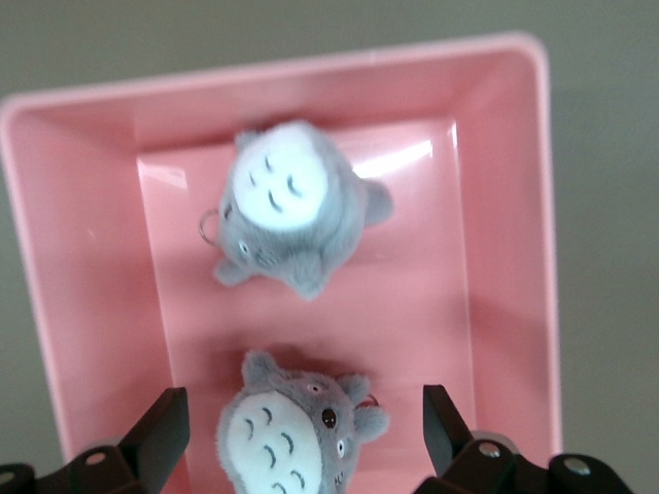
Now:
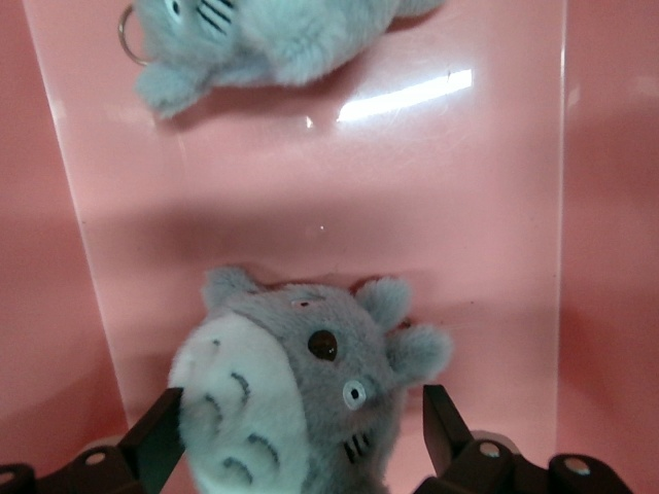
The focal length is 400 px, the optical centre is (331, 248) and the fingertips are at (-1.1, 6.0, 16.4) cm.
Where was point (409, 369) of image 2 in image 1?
[365, 433]
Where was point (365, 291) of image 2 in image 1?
[344, 380]
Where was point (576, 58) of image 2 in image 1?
[472, 252]
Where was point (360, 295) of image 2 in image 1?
[341, 382]
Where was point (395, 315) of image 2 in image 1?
[360, 398]
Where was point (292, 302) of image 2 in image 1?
[308, 386]
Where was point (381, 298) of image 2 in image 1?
[353, 387]
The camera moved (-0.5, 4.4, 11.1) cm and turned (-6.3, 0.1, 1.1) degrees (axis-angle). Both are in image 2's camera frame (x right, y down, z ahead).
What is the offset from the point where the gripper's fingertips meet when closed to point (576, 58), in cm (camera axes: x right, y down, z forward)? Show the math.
Match in image 1: (472, 252)
Lens distortion: small
With the camera's turn undone = (472, 252) rotated by (6.3, -0.1, -1.1) degrees = (472, 205)
Disparity in y = 205 − 58 = 147 px
Pixels from centre = 205 − 248 = -43 px
Depth = (focal length × move down − pixels from centre × move ahead) ÷ disparity = (400 × 4.4 − (-43) × 11.1) ÷ 147 = (1760 − (-477.3)) ÷ 147 = 2237.3 ÷ 147 = 15.2 cm
Right of the camera = (x − centre x) × depth ÷ focal length = (576 − 331) × 15.2 ÷ 400 = 9.3 cm
Down from the camera = (y − centre y) × depth ÷ focal length = (58 − 248) × 15.2 ÷ 400 = -7.2 cm
From the fingertips = (right, down, depth) − fingertips = (9.3, -7.2, 15.2) − (-1.1, 6.0, 16.4) = (10.4, -13.2, -1.2) cm
Between the fingers? no
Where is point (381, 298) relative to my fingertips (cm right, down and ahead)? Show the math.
Match in image 1: (353, 387)
Lens distortion: small
With the camera's turn undone = (353, 387) rotated by (6.3, -0.1, -1.1) degrees = (354, 339)
Disparity in y = 339 − 298 = 41 px
Pixels from centre = 339 − 248 = 91 px
Depth = (focal length × move down − pixels from centre × move ahead) ÷ disparity = (400 × 4.4 − 91 × 11.1) ÷ 41 = (1760 − 1010.1) ÷ 41 = 749.9 ÷ 41 = 18.3 cm
Right of the camera = (x − centre x) × depth ÷ focal length = (381 − 331) × 18.3 ÷ 400 = 2.3 cm
Down from the camera = (y − centre y) × depth ÷ focal length = (298 − 248) × 18.3 ÷ 400 = 2.3 cm
From the fingertips = (right, down, depth) − fingertips = (2.3, 2.3, 18.3) − (-1.1, 6.0, 16.4) = (3.4, -3.7, 1.9) cm
Between the fingers? no
